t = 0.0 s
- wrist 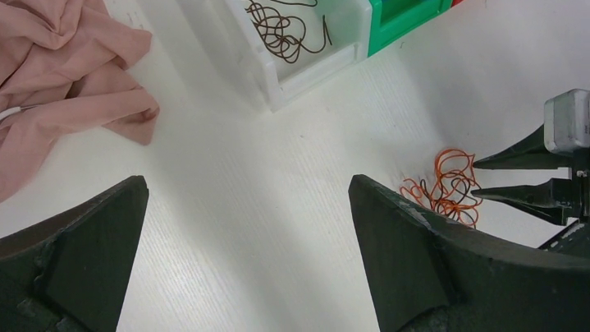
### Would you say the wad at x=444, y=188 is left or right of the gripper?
Right

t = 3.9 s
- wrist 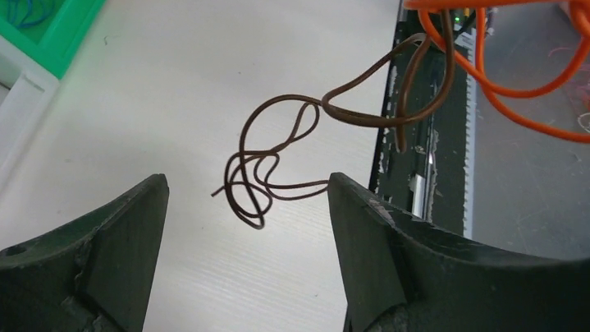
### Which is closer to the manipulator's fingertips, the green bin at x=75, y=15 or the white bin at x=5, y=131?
The white bin

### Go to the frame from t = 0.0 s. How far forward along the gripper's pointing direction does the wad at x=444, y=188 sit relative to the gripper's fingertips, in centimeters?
13.6 centimetres

